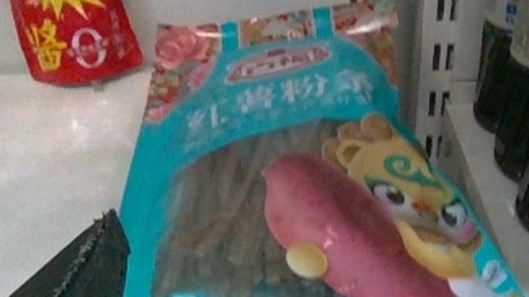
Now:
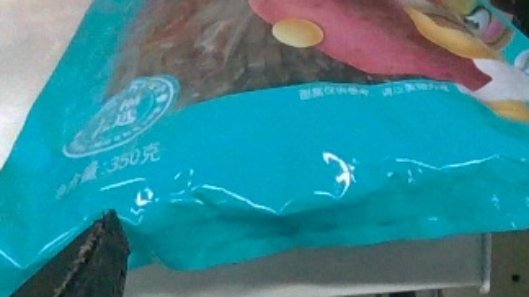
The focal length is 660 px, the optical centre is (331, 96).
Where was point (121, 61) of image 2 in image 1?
[159, 256]
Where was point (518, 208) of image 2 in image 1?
out of view
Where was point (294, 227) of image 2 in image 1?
out of view
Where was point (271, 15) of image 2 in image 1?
[285, 238]
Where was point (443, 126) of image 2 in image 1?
out of view
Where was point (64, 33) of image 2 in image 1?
[101, 192]
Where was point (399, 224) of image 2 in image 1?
out of view
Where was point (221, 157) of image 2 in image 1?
out of view
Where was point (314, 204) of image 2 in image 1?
out of view
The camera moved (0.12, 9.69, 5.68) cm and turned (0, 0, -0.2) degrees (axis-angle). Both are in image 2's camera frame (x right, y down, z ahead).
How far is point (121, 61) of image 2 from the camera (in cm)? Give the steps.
Match in image 1: (159, 256)
Lens distortion: small
Without the rotation = (159, 256) rotated by (0, 0, 0.2) degrees = (158, 255)
Shift in y = 255 - 61 = 194 px
Pixels from centre = 255 - 96 = 159 px
Depth = (focal length * move down - pixels from centre * move ahead) / shift = (660 * 9.69 - 159 * 5.68) / 194 = (6395.4 - 903.12) / 194 = 5492.28 / 194 = 28.3 cm
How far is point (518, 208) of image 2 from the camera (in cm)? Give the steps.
Match in image 1: out of view, so can't triangulate
Depth by eye: about 19.2 cm
